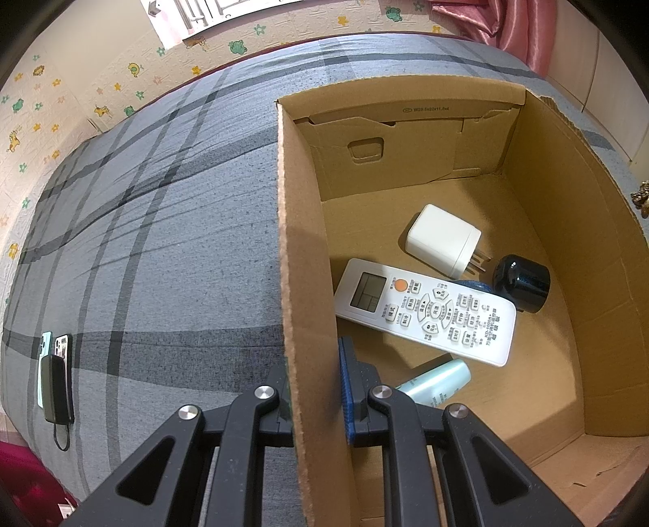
At which pixel can you see the white remote control, and how far away, in m?
(426, 310), 0.155 metres
What is the depth value of the white plug adapter @ (441, 241)?
0.165 metres
is there a grey plaid bedspread here
Return a boolean.
true
Give me the range from the camera to the spot at (379, 203).
0.220 metres
distance camera the spot at (237, 202)
0.264 metres
Work out how far the pale green tube @ (438, 383) is from the camera's viewpoint.
0.133 metres
